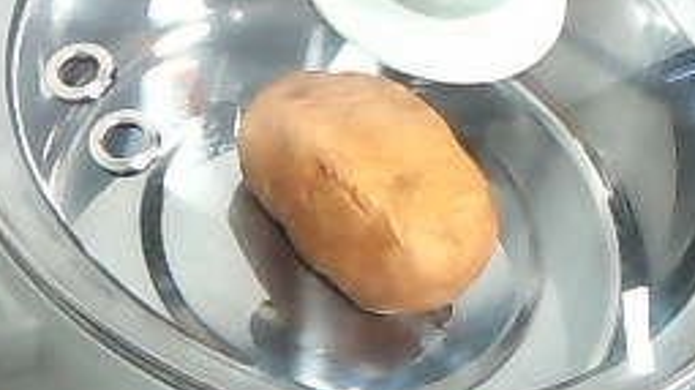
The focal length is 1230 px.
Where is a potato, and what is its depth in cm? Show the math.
Pixel: (361, 173)
Opposite edges: (287, 78), (455, 296)
Size in the image = √((455 - 287)² + (296 - 78)²) = 275 px
Real size ≈ 8.8 cm
Depth = focal length × real size / size in the image = 1230 × 8.8 / 275 = 39.4 cm
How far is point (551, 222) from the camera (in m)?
0.455
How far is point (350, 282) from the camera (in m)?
0.382
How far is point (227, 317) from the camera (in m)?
0.397
